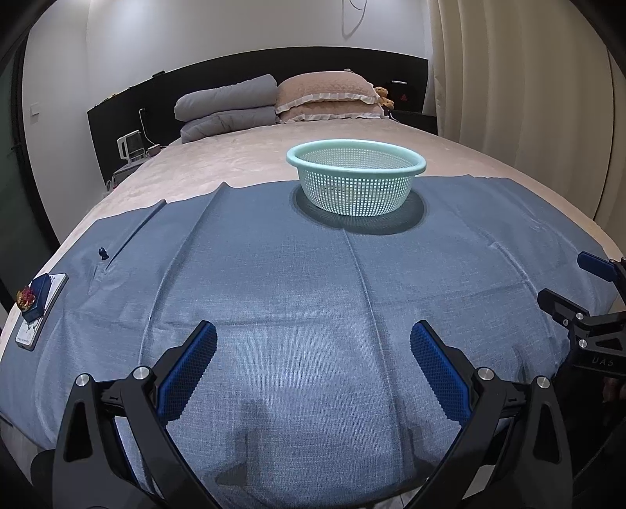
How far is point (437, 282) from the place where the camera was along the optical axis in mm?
220

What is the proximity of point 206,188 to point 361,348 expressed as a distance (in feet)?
1.439

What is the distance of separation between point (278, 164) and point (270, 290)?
396mm

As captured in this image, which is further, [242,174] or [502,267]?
[242,174]

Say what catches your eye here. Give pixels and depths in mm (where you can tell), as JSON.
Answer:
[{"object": "small box", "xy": [40, 299]}, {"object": "bed", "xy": [250, 164], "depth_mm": 561}, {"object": "headboard", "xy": [129, 113], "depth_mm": 1265}, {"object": "basket", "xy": [355, 176], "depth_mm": 259}, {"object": "cloth", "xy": [313, 281], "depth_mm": 232}]

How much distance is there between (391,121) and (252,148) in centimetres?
95.9

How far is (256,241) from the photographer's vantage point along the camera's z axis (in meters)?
0.288

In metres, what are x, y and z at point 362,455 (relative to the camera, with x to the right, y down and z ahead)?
(0.033, 0.131, 0.115)

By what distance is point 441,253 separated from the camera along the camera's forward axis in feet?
0.839

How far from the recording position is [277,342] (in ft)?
0.600

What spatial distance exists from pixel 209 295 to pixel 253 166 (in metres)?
0.408

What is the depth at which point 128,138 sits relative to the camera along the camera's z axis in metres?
1.183

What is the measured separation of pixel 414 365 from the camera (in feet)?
0.520

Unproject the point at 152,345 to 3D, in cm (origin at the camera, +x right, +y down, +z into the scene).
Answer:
(-14.2, 8.1, 17.0)

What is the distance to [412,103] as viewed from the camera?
164.4 centimetres

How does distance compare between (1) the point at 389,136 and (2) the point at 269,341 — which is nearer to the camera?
(2) the point at 269,341

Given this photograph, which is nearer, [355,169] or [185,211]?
[355,169]

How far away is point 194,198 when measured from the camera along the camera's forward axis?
16.72 inches
